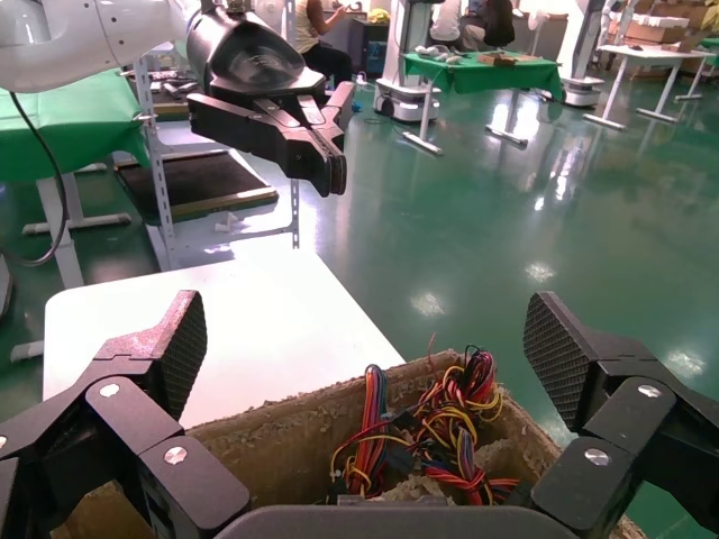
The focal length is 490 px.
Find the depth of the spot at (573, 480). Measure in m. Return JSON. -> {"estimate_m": 0.07}
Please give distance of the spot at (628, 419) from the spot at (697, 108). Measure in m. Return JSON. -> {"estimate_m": 6.12}
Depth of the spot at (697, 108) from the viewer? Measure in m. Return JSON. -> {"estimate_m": 5.00}
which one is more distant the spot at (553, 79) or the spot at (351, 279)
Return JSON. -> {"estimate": "spot at (553, 79)"}
